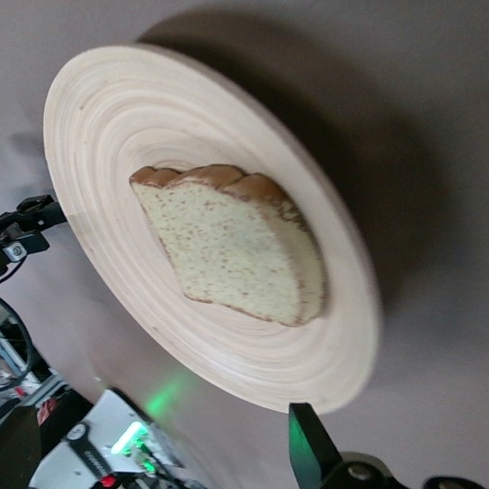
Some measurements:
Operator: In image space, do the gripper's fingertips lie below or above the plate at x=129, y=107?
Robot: below
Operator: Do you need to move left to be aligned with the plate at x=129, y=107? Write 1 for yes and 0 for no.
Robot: 1
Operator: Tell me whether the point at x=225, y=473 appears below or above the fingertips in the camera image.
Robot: below
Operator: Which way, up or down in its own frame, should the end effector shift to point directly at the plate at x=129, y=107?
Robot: up
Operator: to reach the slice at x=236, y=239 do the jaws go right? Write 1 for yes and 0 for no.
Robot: 1
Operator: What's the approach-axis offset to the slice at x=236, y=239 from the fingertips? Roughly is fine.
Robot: 9 cm
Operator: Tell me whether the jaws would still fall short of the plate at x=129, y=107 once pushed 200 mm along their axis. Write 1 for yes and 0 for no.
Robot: 0
